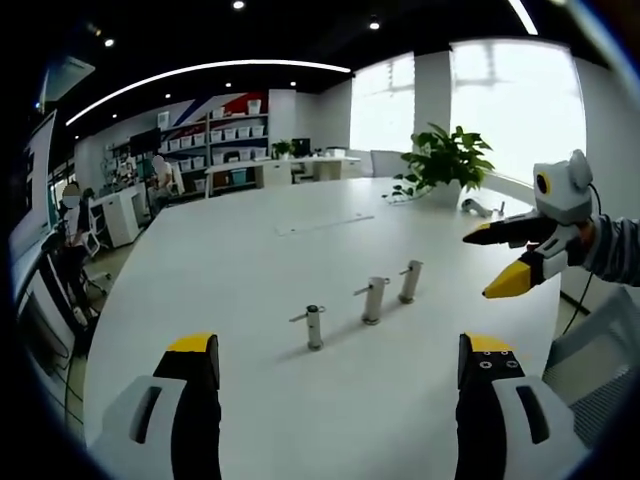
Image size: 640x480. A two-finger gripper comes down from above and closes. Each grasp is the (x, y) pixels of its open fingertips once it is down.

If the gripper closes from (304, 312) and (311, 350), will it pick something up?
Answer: Yes

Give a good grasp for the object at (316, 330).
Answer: [[276, 333], [337, 327]]

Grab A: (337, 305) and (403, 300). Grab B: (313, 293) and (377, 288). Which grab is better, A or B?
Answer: A

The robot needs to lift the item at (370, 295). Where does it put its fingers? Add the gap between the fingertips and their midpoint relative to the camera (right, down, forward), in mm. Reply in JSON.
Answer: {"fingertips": [[349, 309], [392, 292]], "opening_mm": 66, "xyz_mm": [48, 69, 252]}

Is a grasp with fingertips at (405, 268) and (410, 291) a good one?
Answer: Yes

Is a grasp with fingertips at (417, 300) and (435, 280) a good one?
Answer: No

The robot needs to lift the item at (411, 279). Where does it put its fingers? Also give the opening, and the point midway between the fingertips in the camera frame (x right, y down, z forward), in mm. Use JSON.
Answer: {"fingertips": [[395, 281], [424, 278]], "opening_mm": 48, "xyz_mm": [111, 51, 292]}

